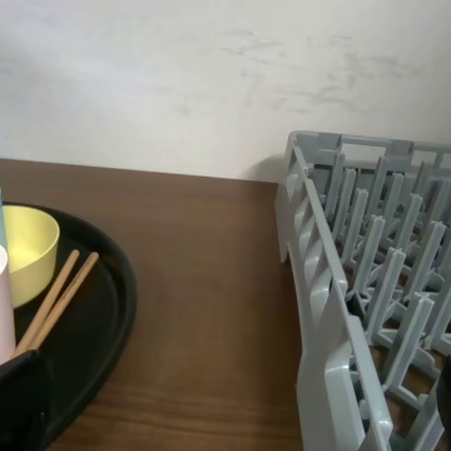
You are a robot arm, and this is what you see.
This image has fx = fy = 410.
If the wrist turned the camera toward the black tray seen at column 87, row 340, would it be turning right or left? Answer: left
If this photo were flipped left to right, which half would the part of the black tray seen at column 87, row 340 appear in, right or left? Answer: right
